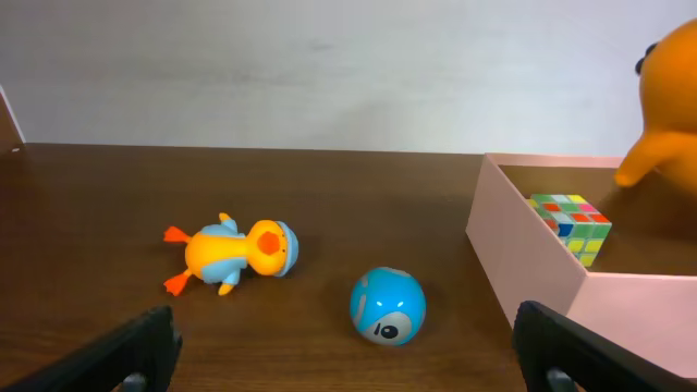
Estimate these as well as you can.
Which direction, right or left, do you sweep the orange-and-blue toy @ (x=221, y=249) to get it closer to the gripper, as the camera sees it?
Right.
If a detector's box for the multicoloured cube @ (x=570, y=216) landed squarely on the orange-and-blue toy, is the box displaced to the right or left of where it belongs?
Left.
